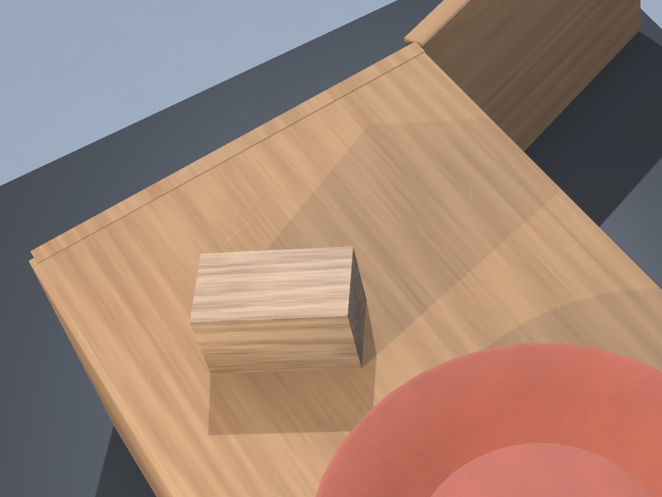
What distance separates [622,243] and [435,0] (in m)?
0.276

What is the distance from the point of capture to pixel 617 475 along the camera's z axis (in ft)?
2.249

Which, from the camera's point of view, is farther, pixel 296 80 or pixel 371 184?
pixel 296 80

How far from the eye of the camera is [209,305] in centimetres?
73.4

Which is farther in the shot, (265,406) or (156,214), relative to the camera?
(156,214)

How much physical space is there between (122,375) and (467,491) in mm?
191

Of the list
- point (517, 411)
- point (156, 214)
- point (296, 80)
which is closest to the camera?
point (517, 411)

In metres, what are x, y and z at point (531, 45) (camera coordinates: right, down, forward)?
(0.130, -0.131, 0.986)

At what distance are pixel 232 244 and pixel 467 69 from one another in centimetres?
21.3

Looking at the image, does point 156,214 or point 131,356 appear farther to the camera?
point 156,214

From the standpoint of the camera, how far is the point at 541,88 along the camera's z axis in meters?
1.023

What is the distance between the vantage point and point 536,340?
74.3cm

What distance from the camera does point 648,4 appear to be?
2308 millimetres

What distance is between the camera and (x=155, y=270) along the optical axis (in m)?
0.812

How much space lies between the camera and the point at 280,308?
72.6 cm

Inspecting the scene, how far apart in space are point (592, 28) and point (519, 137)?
0.092 m

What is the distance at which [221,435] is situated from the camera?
73.9cm

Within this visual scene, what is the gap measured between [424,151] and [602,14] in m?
0.271

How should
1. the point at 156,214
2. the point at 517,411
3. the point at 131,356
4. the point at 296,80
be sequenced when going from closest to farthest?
1. the point at 517,411
2. the point at 131,356
3. the point at 156,214
4. the point at 296,80

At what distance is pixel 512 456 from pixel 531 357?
0.048 metres

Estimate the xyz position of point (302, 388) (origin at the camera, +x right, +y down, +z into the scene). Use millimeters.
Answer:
(-14, 69, 749)

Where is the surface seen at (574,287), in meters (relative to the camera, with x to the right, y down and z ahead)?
(0.122, 0.020, 0.759)

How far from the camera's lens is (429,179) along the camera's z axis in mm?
820
